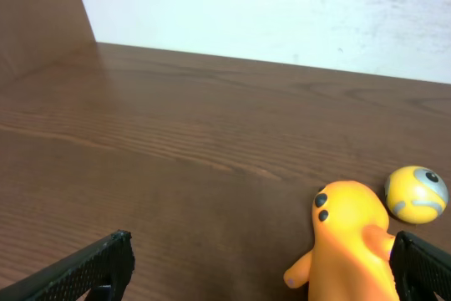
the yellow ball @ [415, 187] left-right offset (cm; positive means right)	+14.9
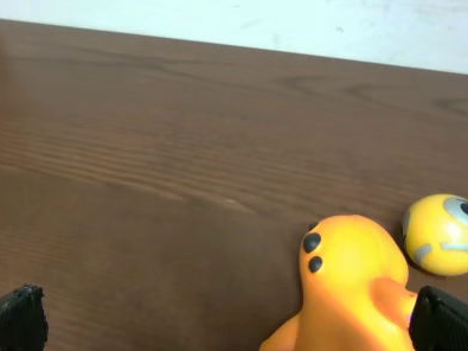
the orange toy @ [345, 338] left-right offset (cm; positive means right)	+6.1
